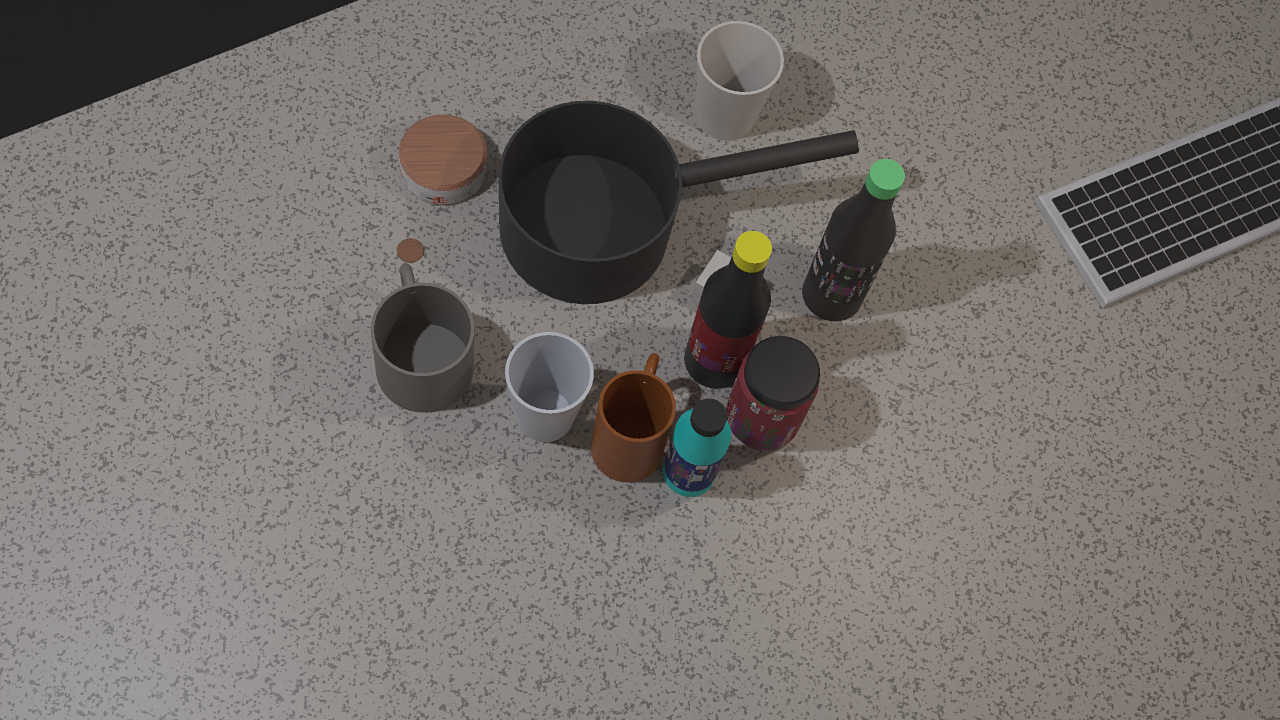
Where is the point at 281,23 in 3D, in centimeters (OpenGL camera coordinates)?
(-59.3, 55.6, -273.3)

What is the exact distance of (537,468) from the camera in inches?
59.26

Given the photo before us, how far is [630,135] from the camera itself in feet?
5.203

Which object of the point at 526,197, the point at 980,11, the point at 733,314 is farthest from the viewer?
the point at 980,11

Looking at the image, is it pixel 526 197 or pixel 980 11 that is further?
pixel 980 11

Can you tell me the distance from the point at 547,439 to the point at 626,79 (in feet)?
1.327

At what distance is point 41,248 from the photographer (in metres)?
1.546

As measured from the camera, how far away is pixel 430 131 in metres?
1.595

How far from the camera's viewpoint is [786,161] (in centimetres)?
153.5

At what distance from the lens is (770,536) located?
150.0cm

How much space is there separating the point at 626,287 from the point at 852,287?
0.697 feet

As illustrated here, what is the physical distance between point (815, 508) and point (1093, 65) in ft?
1.949

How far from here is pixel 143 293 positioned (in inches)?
60.53

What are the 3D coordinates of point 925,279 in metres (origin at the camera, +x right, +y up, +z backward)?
(0.280, 0.079, -1.622)

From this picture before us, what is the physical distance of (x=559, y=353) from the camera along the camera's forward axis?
4.837ft

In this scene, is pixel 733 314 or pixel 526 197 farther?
pixel 526 197

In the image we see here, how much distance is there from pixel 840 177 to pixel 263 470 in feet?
2.080
